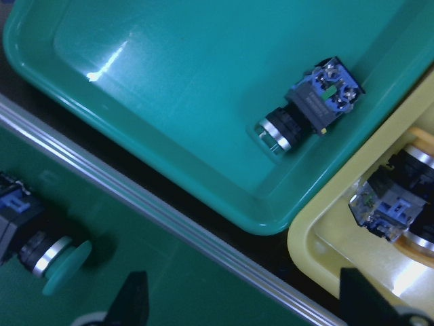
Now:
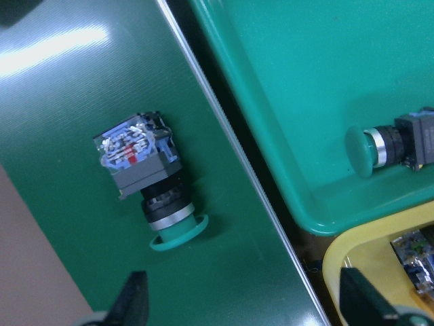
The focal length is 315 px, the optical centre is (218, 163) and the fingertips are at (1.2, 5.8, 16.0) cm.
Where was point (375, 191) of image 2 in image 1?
[304, 168]
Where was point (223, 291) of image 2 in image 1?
out of view
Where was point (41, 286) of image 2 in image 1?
out of view
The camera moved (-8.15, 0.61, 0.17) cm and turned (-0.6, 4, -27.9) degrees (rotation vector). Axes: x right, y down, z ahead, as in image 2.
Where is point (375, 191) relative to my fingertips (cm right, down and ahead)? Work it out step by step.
Match in image 1: (304, 168)
Lens distortion: small
With the camera's turn undone = (304, 168) rotated by (0.6, -4, 27.9) degrees = (270, 199)
Shift in x = 270 - 375 = -105 px
Pixels from centre = 270 - 218 = 52 px
Depth = (focal length * move right - pixels from centre * move ahead) / shift = (315 * (-8.15) - 52 * 0.17) / (-105) = (-2567.25 - 8.84) / (-105) = -2576.09 / (-105) = 24.5 cm
Right of the camera = (x - centre x) * depth / focal length = (375 - 218) * 24.5 / 315 = 12.2 cm
Down from the camera = (y - centre y) * depth / focal length = (191 - 163) * 24.5 / 315 = 2.2 cm
From the fingertips = (right, down, depth) - fingertips = (12.2, 2.2, 24.5) - (1.2, 5.8, 16.0) = (11.0, -3.6, 8.5) cm
Between the fingers? no
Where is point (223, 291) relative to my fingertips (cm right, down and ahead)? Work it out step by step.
Match in image 1: out of view, so can't triangulate
Depth by eye: about 21.5 cm
Right of the camera = (x - centre x) * depth / focal length = (223 - 218) * 21.5 / 315 = 0.3 cm
Down from the camera = (y - centre y) * depth / focal length = (291 - 163) * 21.5 / 315 = 8.7 cm
From the fingertips = (right, down, depth) - fingertips = (0.3, 8.7, 21.5) - (1.2, 5.8, 16.0) = (-0.9, 2.9, 5.5) cm
Between the fingers? no
